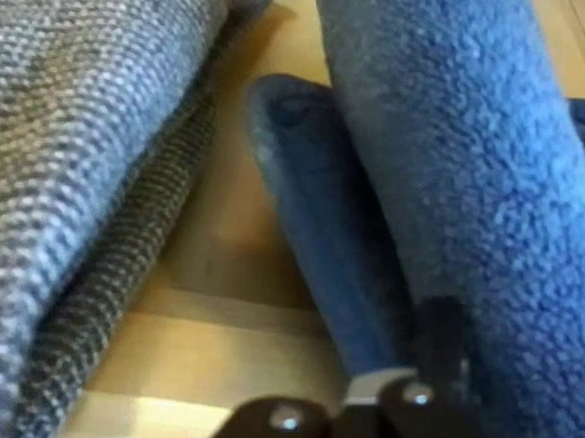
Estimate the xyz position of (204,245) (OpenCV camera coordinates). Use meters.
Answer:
(-0.023, 0.007, 0.231)

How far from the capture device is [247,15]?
0.31 meters

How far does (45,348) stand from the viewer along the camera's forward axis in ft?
0.56

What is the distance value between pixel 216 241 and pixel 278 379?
5.1cm

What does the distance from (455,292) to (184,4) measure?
0.363 feet

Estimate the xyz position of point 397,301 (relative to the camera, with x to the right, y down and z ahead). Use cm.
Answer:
(2.3, 1.8, 18.3)

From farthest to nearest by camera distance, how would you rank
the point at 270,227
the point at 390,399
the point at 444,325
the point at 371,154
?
1. the point at 270,227
2. the point at 371,154
3. the point at 444,325
4. the point at 390,399

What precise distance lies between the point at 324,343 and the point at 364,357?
0.03 metres

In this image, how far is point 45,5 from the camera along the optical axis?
0.20m

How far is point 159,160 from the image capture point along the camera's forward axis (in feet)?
0.77

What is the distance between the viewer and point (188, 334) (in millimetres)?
202

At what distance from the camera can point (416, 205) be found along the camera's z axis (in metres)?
0.16

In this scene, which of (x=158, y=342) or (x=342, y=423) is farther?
(x=158, y=342)

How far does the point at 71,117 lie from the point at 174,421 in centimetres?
6.5

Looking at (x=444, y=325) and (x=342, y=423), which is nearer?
(x=342, y=423)

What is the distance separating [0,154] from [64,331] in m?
0.04

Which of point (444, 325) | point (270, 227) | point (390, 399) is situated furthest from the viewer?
point (270, 227)

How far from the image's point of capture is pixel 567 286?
0.14 metres

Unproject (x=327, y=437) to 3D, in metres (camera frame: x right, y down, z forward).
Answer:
(0.005, 0.030, 0.116)

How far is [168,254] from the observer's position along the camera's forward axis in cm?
22.5

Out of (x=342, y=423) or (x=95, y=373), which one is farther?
(x=95, y=373)

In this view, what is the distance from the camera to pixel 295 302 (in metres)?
0.22

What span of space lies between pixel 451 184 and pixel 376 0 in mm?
45
